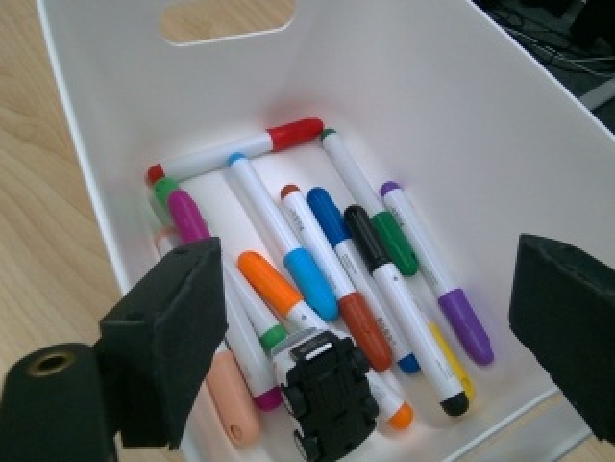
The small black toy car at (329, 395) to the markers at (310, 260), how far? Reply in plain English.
Between the small black toy car at (329, 395) and the markers at (310, 260), the distance is 8.9 cm.
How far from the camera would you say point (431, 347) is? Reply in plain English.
The scene depth at point (431, 347) is 22.8 cm.
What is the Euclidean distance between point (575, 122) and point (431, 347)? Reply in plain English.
The distance from point (575, 122) to point (431, 347) is 13.3 cm.
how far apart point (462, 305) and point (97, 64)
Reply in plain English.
Going straight from point (462, 305) to point (97, 64) covers 24.2 cm.
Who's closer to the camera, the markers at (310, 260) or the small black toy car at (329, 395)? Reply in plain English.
Out of the markers at (310, 260) and the small black toy car at (329, 395), closest to the camera is the small black toy car.
